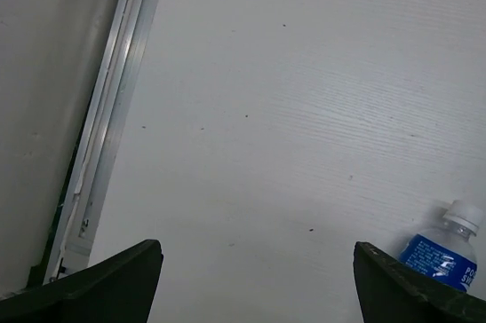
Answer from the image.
[request] Where would the metal rail near <101, 145> land, bottom or top, once the image is given a quarter-turn counterclockwise?
[reply] Bottom.
[request] From the camera's view, which of the two is not the rightmost: the metal rail near <101, 145> or the blue-labelled bottle near <439, 264>?
[reply] The metal rail.
